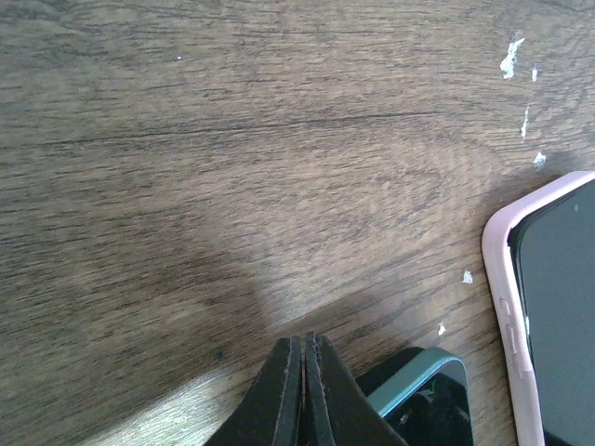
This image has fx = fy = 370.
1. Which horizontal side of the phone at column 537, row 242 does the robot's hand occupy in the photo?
left
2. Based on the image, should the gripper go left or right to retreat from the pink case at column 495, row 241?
left
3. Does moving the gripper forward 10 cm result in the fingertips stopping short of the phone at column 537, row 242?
no
